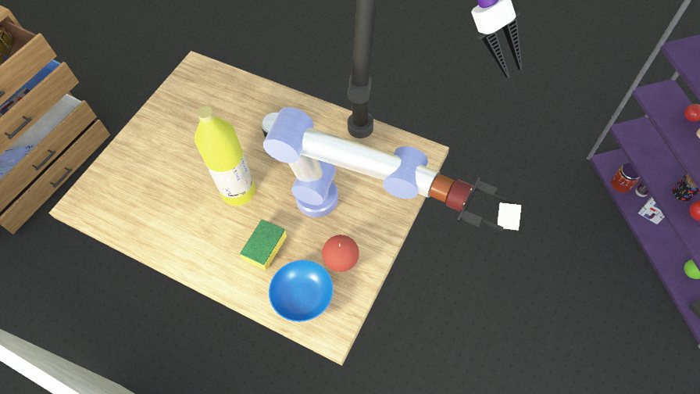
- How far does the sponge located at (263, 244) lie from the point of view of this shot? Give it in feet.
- 4 ft
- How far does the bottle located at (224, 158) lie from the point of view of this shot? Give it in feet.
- 4 ft
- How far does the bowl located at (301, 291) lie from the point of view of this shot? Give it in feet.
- 4 ft
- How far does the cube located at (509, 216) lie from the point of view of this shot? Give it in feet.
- 4 ft
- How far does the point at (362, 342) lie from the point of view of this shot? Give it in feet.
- 7 ft
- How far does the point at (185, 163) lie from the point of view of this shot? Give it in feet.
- 5 ft
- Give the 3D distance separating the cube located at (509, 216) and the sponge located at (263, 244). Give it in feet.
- 2 ft
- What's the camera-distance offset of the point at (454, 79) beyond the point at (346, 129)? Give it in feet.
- 4 ft
